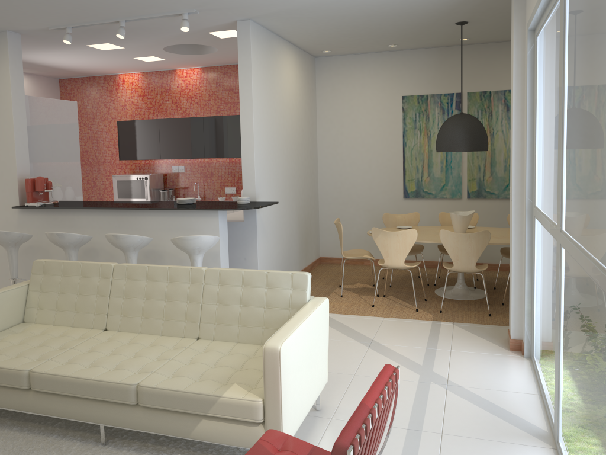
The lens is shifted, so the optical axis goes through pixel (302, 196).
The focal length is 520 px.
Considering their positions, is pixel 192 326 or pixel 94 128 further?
pixel 94 128

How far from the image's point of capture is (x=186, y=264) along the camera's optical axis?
17.9 feet

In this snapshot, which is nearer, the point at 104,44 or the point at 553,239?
the point at 553,239

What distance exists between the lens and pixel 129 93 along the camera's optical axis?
908 centimetres

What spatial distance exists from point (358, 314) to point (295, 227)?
1854 millimetres

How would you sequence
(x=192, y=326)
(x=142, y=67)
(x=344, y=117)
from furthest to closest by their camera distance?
(x=142, y=67)
(x=344, y=117)
(x=192, y=326)

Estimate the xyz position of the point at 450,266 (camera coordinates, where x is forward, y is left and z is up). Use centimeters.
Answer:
(577, -163, -77)

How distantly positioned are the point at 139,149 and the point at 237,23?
3754 mm

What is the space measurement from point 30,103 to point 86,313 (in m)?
3.58

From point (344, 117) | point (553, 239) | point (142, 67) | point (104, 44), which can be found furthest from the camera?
point (142, 67)

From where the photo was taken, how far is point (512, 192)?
440cm

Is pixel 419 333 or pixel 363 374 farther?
pixel 419 333

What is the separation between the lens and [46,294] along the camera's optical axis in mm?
4152

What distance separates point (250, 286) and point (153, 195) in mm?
5490

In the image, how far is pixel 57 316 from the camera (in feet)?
13.4

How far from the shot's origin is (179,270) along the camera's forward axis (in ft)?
12.6

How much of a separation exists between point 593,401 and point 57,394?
2.93m

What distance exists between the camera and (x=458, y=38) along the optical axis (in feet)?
22.8

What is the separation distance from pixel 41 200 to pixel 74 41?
6.69ft

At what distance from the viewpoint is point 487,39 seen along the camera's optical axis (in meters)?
7.09

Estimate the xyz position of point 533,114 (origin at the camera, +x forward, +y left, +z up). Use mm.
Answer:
(4158, -1830, 654)

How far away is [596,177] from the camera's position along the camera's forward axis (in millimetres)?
2123

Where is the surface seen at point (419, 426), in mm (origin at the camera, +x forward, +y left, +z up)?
(3300, -733, -1449)
